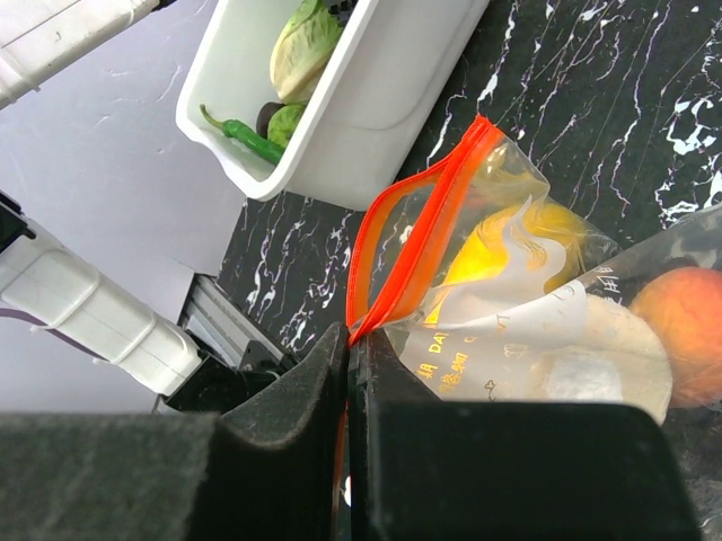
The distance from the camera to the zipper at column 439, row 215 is 6 in.
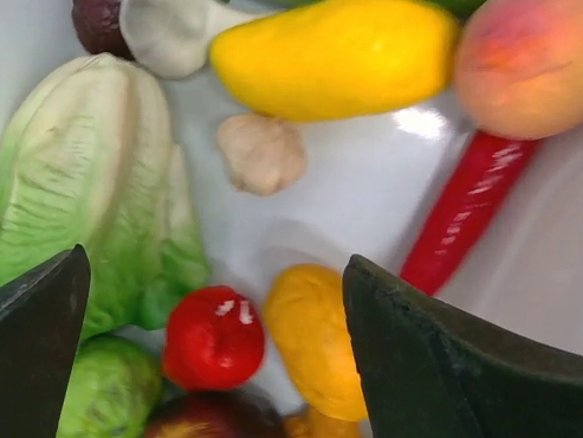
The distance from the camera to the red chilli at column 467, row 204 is 11 in.
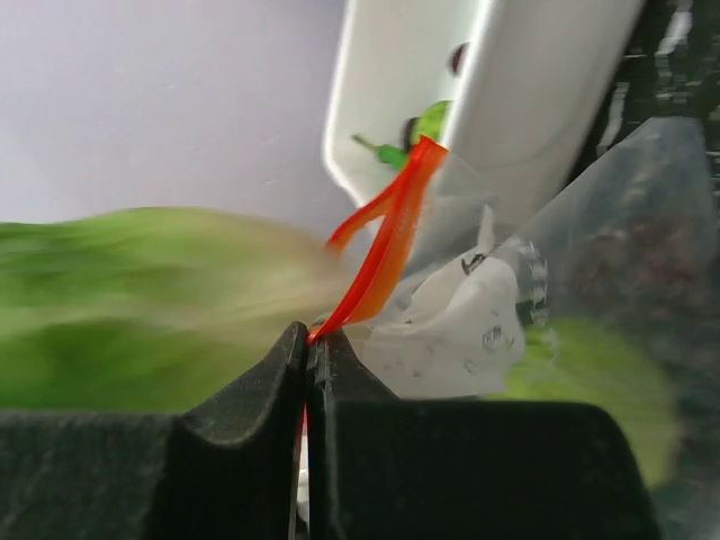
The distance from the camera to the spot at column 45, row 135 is 23 in.
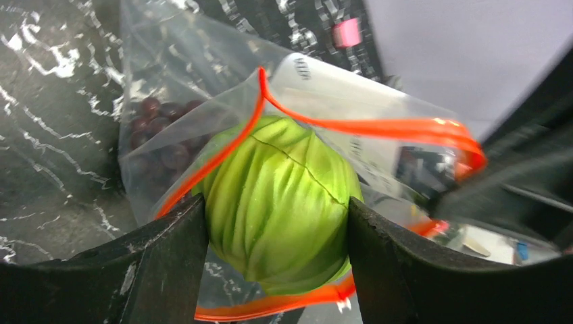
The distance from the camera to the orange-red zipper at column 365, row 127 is 5 in.
